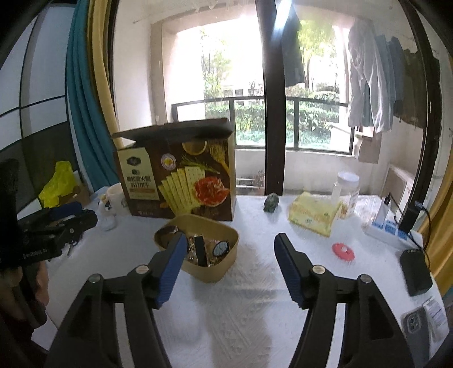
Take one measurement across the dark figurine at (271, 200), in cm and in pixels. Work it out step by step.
Physical size ≈ 6.1 cm
Edge pixels: (268, 213), (274, 192)
Apparent size = sqrt((274 - 268)^2 + (213 - 192)^2) = 22 px
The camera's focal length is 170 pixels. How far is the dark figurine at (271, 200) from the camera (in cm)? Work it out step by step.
Distance from the camera = focal length * physical size / apparent size = 170 * 6.1 / 22 = 47.1 cm
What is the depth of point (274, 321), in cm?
20.3
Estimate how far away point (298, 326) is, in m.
0.19
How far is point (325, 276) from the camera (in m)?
0.07
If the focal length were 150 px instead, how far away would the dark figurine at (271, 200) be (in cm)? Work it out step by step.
Distance from the camera = focal length * physical size / apparent size = 150 * 6.1 / 22 = 41.6 cm
